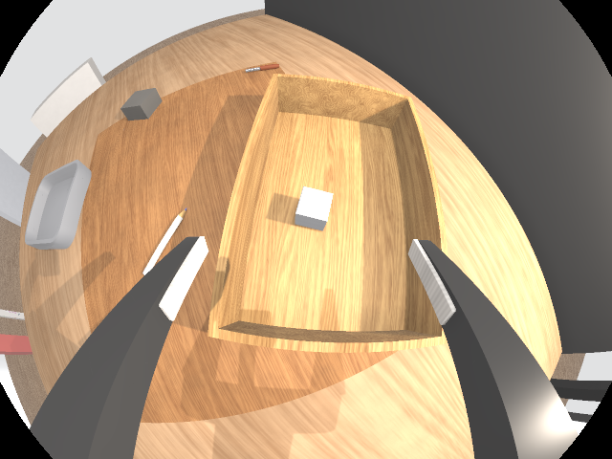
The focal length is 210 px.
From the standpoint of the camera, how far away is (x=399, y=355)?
7.73 inches

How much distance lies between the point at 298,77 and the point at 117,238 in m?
0.33

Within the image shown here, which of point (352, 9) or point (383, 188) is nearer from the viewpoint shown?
point (383, 188)

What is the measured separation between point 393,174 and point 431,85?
248 millimetres

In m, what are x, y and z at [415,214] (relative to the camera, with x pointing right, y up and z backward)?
(0.125, 0.017, -0.221)

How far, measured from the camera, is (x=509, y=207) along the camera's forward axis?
28.1cm

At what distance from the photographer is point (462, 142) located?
1.042ft

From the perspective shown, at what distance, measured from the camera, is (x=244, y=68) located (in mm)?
343

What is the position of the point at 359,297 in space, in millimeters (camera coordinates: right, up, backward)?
(56, -73, -213)

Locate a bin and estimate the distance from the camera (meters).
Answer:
(359,234), 0.236 meters

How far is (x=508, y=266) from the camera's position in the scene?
24.0cm

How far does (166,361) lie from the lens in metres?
0.17

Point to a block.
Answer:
[313, 208]

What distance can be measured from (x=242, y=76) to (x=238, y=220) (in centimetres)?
34.2

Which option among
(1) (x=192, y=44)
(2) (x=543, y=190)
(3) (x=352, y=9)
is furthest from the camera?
(1) (x=192, y=44)

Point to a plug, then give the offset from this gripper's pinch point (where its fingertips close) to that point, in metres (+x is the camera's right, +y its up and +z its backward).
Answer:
(264, 67), offset (-0.084, 0.329, -0.247)

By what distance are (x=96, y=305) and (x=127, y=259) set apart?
96 millimetres

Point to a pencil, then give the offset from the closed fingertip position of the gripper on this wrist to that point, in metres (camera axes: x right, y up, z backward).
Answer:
(163, 242), offset (-0.168, -0.009, -0.127)

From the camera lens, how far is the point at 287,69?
345 millimetres

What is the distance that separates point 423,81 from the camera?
12.25 inches

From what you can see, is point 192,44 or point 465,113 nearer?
point 465,113
